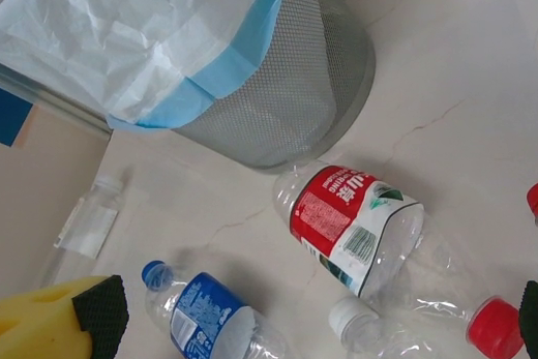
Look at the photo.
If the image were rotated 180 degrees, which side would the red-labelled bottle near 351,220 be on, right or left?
Left
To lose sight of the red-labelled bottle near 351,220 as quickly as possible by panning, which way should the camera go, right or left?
Left
